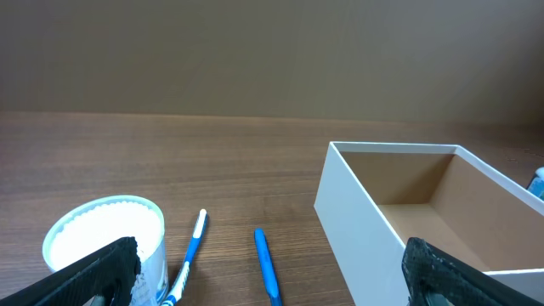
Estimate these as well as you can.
Stitching this image onto the right end of a panorama, would the blue toothbrush seen at column 189, row 260 sit nearer the stitch line than the far edge? yes
Sharing only one half of the picture, right or left, which half would mostly show the blue toothbrush seen at column 189, row 260? left
